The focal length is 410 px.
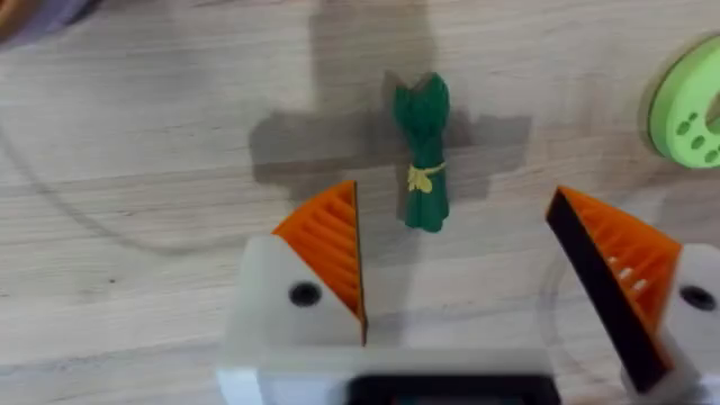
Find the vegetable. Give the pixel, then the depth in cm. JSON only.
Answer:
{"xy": [422, 169], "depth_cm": 25.9}

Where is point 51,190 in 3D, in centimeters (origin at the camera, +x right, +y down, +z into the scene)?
(-18.7, -1.0, 25.1)

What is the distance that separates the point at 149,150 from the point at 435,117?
0.176 m

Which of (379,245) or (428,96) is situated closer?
(428,96)

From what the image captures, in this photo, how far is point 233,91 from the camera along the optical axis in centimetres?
24.7

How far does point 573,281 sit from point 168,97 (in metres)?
0.327

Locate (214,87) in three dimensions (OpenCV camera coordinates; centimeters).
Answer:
(-8.5, -7.1, 24.5)

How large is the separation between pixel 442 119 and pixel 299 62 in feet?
0.305

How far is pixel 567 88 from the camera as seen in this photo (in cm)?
27.7

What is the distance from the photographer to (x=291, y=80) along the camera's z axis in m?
0.250

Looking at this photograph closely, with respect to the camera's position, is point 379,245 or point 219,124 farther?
point 379,245

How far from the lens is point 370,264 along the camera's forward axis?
11.83 inches

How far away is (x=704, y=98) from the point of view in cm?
27.2

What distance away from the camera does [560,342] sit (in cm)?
35.5

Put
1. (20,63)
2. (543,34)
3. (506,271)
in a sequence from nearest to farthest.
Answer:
(20,63) < (543,34) < (506,271)

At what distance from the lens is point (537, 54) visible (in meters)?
0.266

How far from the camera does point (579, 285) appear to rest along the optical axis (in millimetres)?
335

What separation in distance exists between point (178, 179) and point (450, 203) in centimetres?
18.4
